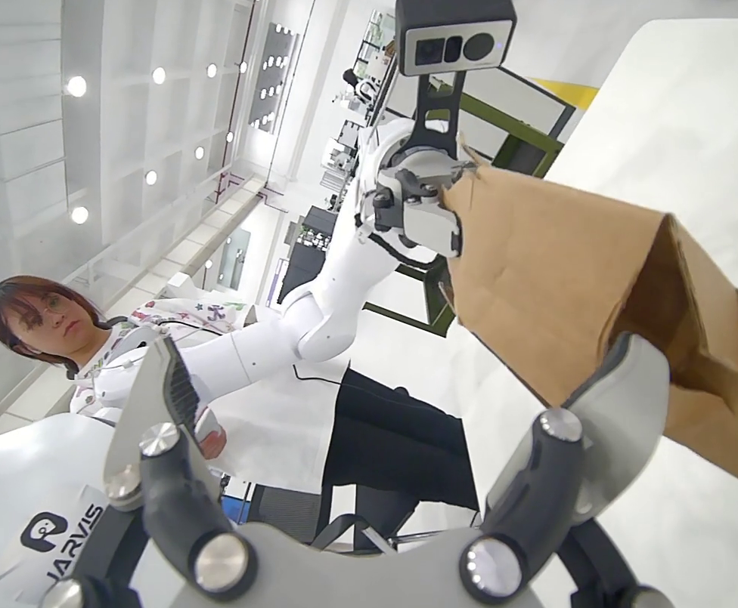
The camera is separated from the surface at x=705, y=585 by 210 millimetres.
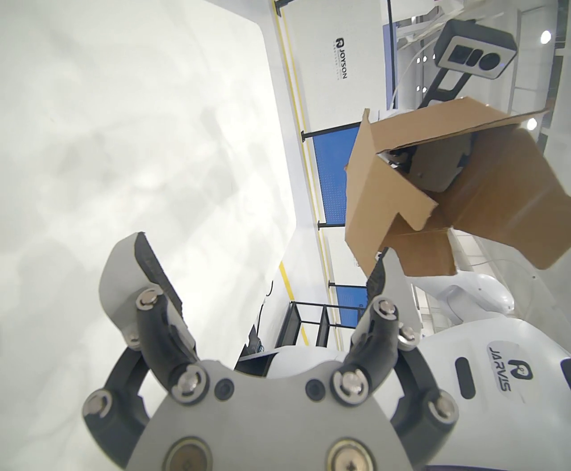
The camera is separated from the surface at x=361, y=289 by 3653 millimetres.
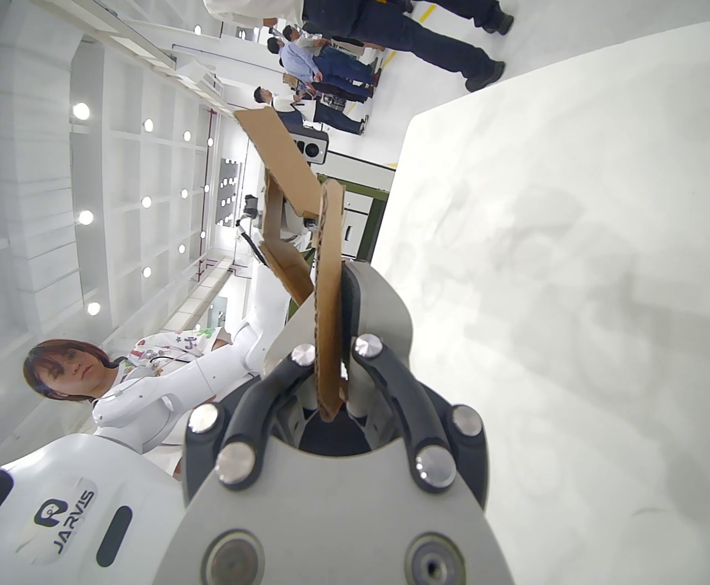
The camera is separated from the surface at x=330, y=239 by 106 millimetres.
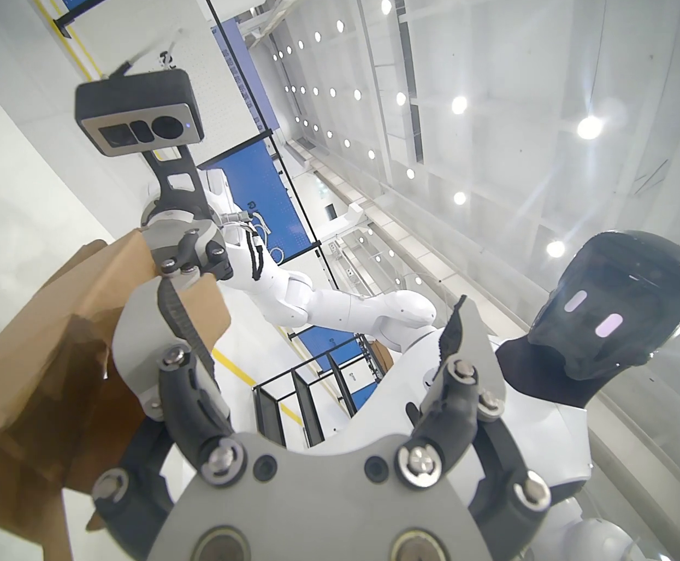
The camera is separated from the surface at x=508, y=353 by 438 millimetres.
